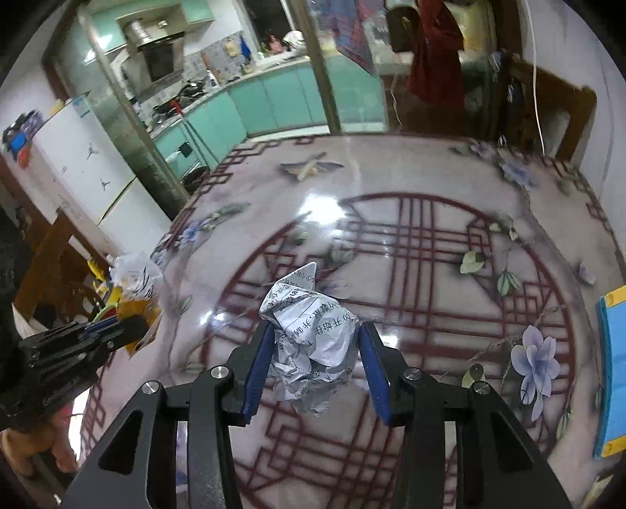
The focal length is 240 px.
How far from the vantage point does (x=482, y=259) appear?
0.229 meters

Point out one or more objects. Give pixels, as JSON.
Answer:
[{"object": "block", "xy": [614, 372]}]

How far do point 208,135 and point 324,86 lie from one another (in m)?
1.698

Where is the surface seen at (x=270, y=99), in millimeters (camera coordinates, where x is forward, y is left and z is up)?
(2093, 446, 1750)

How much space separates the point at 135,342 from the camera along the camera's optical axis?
147 millimetres

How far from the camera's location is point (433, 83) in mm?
566

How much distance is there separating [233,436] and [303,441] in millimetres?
73

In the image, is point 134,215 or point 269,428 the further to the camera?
point 134,215

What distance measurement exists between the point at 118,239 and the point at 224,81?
2.164m

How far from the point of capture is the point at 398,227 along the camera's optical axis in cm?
28.6

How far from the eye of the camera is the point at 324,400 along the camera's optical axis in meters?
0.115

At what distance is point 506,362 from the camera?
0.161 m

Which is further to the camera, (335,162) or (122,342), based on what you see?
(335,162)

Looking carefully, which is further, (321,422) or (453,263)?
(453,263)

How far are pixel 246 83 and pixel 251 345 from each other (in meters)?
2.779

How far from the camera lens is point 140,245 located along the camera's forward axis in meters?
1.468

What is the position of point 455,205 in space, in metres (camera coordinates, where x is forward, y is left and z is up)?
(0.283, -0.196, 0.082)

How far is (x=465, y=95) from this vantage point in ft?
1.953
